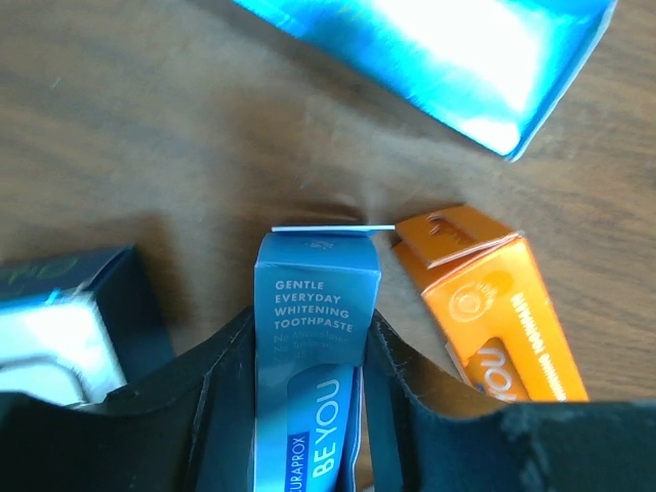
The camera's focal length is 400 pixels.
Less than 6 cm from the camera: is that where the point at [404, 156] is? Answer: No
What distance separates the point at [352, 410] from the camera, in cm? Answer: 14.3 cm
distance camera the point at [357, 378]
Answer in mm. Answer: 138 mm
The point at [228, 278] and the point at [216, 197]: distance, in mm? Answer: 31 mm
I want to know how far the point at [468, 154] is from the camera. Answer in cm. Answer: 14.1 cm
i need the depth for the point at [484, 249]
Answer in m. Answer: 0.114 m
